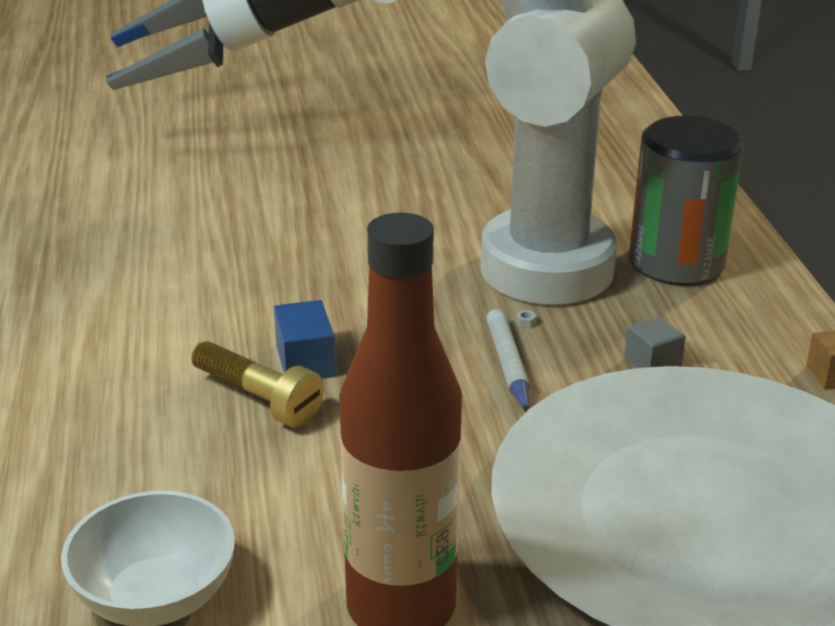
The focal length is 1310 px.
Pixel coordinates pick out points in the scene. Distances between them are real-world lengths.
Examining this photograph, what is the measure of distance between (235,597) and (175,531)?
0.054m

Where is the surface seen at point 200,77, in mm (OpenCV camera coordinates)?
(-220, -239, 1329)

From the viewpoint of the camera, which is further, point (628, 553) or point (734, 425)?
point (734, 425)

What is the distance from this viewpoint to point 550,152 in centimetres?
92.0

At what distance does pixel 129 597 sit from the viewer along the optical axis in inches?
27.95

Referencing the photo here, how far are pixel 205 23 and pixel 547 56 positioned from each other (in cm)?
68.7

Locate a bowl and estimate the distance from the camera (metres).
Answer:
(148, 557), 0.736 metres

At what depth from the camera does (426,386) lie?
2.015 feet

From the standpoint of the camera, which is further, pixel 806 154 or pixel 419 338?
pixel 806 154

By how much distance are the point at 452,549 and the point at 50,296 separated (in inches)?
17.24

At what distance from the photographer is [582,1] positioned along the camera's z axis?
2.882 feet

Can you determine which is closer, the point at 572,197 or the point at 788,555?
the point at 788,555

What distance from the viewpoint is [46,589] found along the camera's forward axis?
720mm

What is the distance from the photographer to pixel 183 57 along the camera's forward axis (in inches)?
42.47

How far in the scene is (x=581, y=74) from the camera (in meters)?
0.864

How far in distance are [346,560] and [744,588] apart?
220 mm

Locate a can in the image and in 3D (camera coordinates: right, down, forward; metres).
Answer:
(685,199), at (0.194, -0.082, 0.950)

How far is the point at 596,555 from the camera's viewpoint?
737 millimetres

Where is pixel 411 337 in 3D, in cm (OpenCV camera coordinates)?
(-0.3, 1.1, 60.4)
